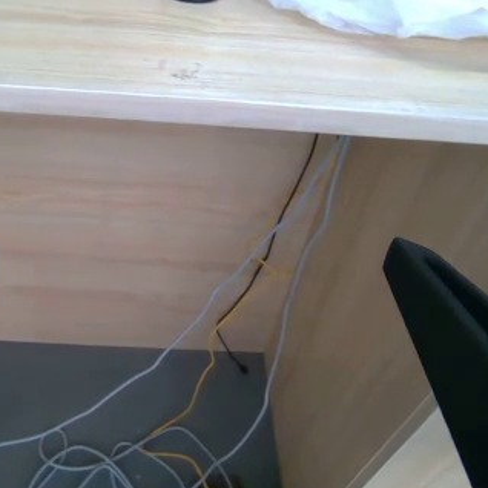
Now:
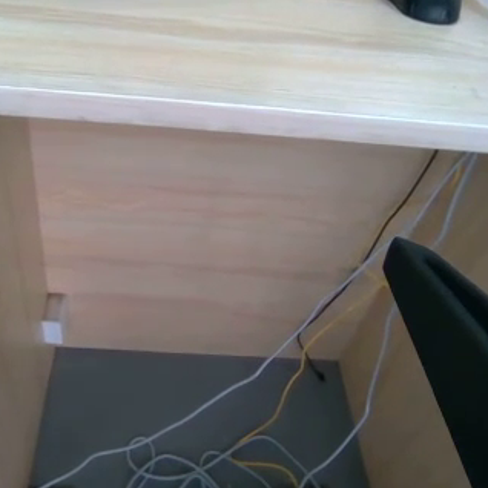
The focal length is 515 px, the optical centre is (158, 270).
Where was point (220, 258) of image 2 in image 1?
[124, 249]
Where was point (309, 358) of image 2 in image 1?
[229, 350]
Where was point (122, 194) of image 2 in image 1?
[14, 185]
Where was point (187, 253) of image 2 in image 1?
[91, 245]
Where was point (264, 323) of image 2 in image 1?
[181, 314]
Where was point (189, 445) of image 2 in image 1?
[99, 436]
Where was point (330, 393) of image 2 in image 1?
[250, 385]
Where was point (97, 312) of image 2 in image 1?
[14, 304]
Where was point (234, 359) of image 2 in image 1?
[156, 352]
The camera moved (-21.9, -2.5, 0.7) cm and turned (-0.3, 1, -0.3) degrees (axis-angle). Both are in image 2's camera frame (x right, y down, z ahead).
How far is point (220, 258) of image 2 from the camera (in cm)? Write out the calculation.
Same point in image 1: (124, 249)
Lens distortion: small
With the camera's turn undone = (124, 249) rotated by (0.3, -1, 0.3) degrees = (115, 246)
Shift in x = 115 − 220 = -105 px
Pixels from centre = 115 − 158 = -43 px
Depth = (focal length × move right − pixels from centre × move ahead) / shift = (515 × (-21.9) − (-43) × 0.7) / (-105) = (-11278.5 − (-30.1)) / (-105) = -11248.4 / (-105) = 107.1 cm
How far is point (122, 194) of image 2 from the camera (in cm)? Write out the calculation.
Same point in image 1: (14, 185)
Lens distortion: small
With the camera's turn undone = (14, 185) rotated by (0.3, -1, 0.3) degrees = (5, 181)
Shift in x = 5 − 122 = -117 px
Pixels from centre = 5 − 158 = -153 px
Depth = (focal length × move right − pixels from centre × move ahead) / shift = (515 × (-21.9) − (-153) × 0.7) / (-117) = (-11278.5 − (-107.1)) / (-117) = -11171.4 / (-117) = 95.5 cm
